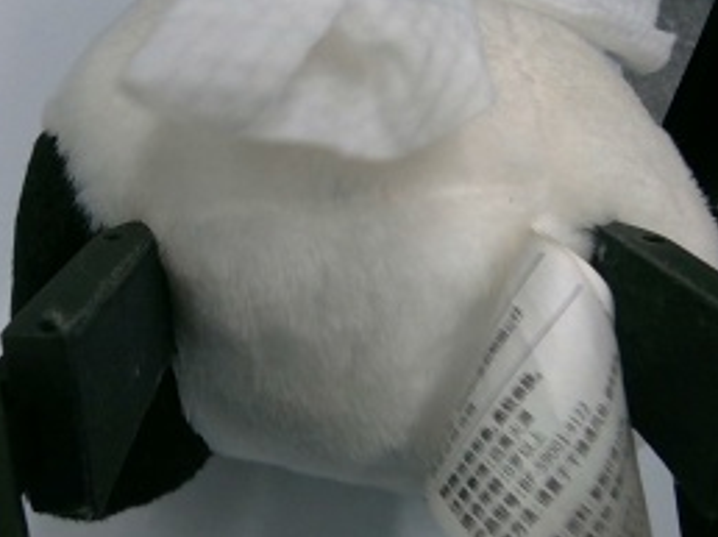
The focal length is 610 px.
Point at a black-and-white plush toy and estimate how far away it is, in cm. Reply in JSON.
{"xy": [352, 115], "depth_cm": 9.1}
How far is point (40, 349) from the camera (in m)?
0.065
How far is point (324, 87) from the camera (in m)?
0.090
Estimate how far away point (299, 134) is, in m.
0.096
